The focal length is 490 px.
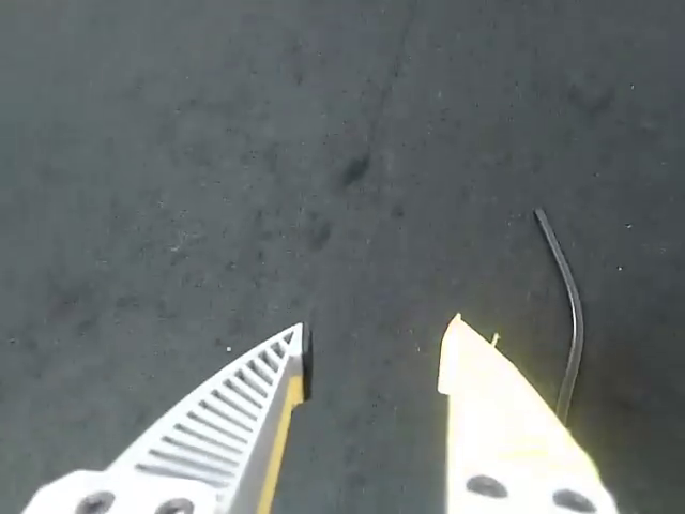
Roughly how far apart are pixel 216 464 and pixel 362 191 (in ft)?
0.637

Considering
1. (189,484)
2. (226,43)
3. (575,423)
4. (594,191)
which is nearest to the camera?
(189,484)

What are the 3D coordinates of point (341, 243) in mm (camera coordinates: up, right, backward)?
(4, 6, -251)

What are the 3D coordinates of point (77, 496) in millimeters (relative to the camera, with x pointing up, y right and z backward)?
(-35, -36, -69)

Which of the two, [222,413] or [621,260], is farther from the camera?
[621,260]

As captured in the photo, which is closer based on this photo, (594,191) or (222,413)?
(222,413)

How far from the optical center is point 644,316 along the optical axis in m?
0.233

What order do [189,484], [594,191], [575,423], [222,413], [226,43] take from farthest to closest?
[226,43], [594,191], [575,423], [222,413], [189,484]

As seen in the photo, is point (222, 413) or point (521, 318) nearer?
point (222, 413)

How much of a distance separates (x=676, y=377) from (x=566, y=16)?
0.209 m

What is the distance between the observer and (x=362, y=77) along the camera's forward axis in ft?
0.929

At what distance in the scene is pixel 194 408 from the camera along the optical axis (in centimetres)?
9.3

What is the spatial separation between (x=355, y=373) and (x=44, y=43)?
274 mm

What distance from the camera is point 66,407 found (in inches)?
9.06

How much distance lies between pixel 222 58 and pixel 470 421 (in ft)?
0.869

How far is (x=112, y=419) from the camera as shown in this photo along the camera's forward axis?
228 millimetres

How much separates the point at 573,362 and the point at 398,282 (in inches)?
3.46

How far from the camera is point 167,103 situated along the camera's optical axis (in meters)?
0.283

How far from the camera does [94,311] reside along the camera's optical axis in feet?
0.804

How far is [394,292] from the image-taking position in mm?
241

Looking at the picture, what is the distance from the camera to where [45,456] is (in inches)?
8.78

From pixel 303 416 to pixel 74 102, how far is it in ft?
0.728

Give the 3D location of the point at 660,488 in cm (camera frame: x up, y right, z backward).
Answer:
(-10.3, 14.3, -20.9)
